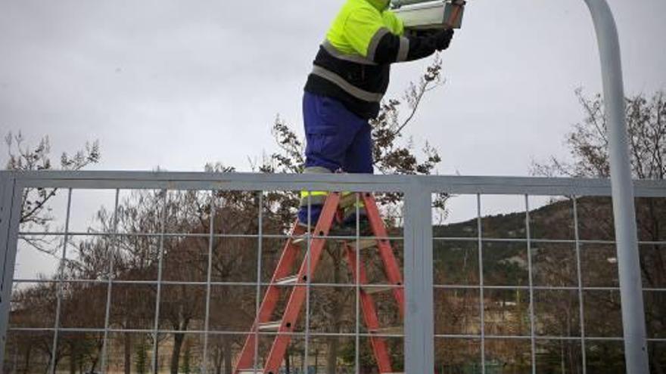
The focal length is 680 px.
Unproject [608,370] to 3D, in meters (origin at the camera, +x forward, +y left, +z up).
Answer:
(2.84, -1.15, -0.77)

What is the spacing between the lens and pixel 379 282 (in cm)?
344

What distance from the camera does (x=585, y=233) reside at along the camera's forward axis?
3.07 meters

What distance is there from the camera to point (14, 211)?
267 cm

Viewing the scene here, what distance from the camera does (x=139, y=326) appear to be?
277 centimetres

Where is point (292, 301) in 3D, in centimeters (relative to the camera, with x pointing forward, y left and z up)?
(287, 17, -48)

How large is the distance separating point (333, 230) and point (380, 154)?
4.24m

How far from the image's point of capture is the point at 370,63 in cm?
346

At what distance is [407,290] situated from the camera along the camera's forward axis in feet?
8.59

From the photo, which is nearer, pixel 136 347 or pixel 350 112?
pixel 136 347

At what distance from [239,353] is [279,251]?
584 mm

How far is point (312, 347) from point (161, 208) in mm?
1030

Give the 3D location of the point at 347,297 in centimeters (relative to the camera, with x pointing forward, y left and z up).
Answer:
(375, -8, -61)

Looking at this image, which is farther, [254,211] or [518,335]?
[254,211]

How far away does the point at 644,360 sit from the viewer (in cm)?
203

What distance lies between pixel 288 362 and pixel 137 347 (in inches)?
34.0

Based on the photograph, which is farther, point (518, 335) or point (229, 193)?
point (229, 193)

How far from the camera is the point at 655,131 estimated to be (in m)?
8.63

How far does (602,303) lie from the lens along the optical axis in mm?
3021

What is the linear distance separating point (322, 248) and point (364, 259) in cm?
80

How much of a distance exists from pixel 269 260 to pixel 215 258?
0.35 meters
